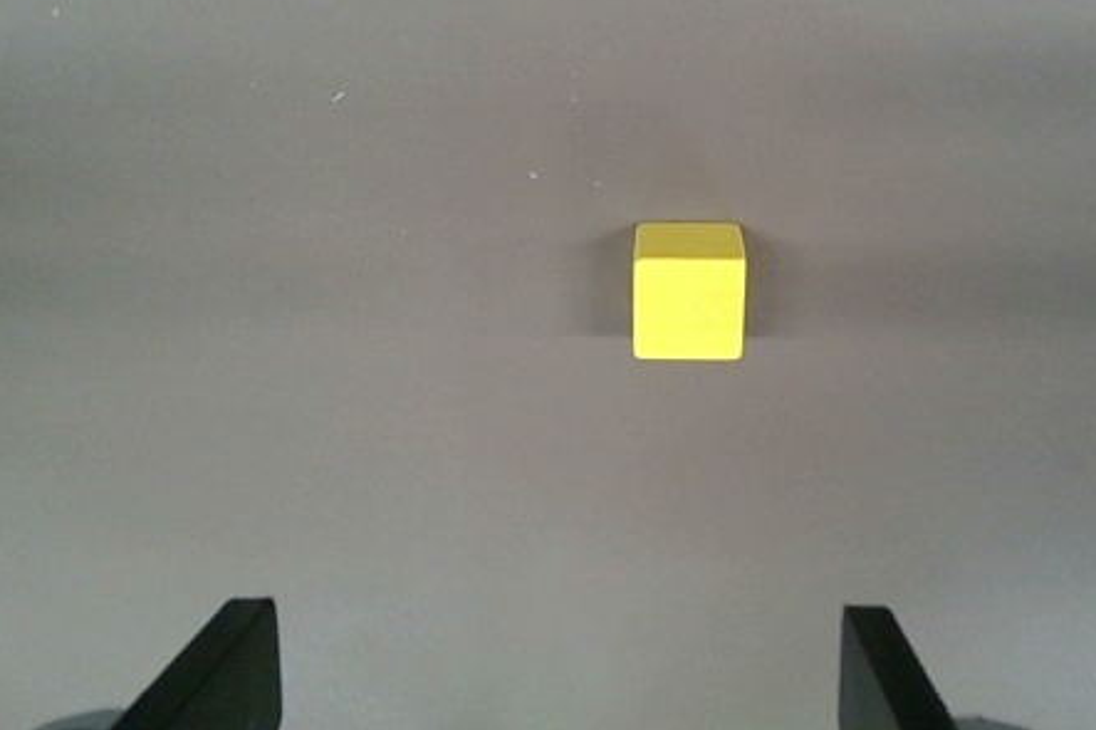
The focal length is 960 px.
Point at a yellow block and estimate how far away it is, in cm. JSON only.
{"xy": [689, 266], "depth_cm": 41.6}
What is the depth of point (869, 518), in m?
0.524
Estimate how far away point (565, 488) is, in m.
0.523
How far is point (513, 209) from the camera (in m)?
0.460
